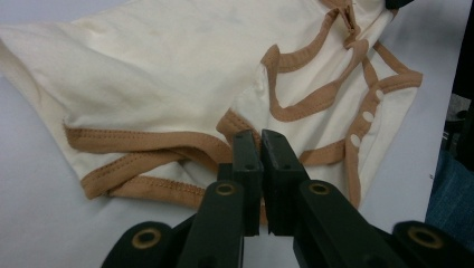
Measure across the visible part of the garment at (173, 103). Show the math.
Actual size ≈ 26.2 cm
Opposite edges: (30, 103), (410, 103)
Apparent size = 410 - 30 = 380 px
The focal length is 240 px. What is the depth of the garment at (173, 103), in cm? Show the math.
Distance from the camera = focal length × actual size / apparent size = 240 × 26.2 / 380 = 16.5 cm
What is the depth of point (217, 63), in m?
0.177
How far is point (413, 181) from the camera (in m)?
0.158
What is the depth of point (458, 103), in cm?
120.6
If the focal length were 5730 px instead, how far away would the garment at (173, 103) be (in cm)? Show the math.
Distance from the camera = focal length × actual size / apparent size = 5730 × 26.2 / 380 = 395.1 cm
